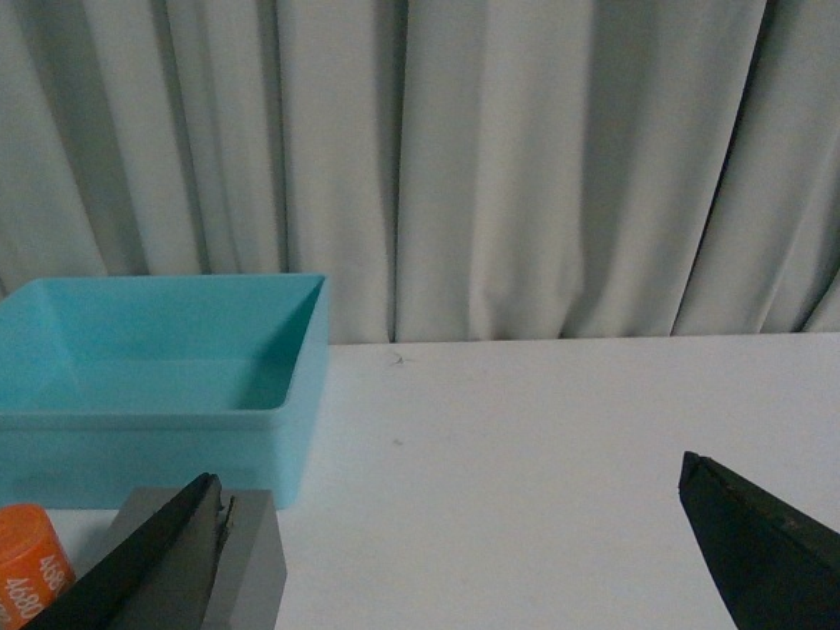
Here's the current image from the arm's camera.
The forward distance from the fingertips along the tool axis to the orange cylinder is 142 mm.
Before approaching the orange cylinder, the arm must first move 218 mm to the left and 190 mm down.
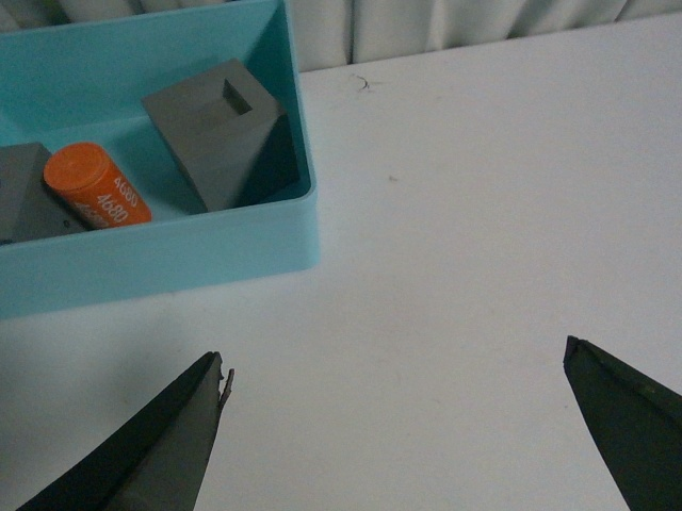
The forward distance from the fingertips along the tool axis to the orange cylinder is 227 mm.
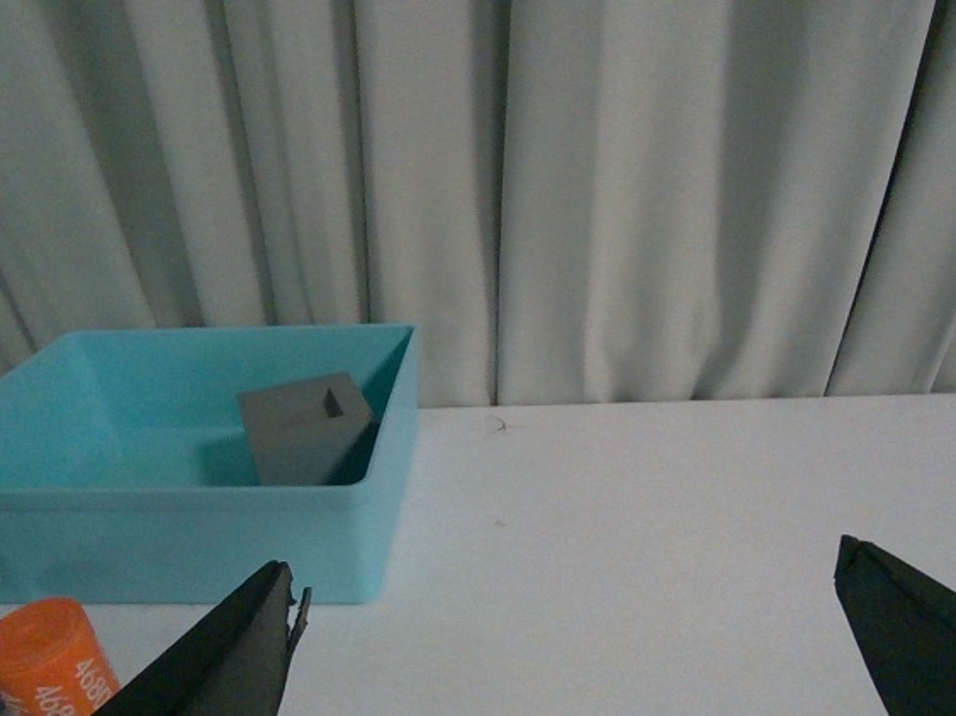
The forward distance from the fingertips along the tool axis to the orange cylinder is 141 mm.
